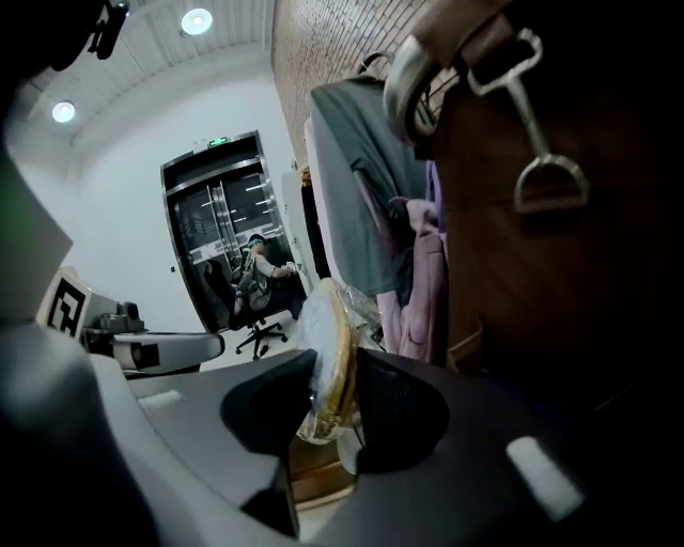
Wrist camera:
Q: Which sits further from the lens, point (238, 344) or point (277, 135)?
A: Point (277, 135) is deeper.
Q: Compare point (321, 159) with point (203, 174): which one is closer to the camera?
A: Closer: point (321, 159)
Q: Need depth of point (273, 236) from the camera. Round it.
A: It's 2.9 m away.
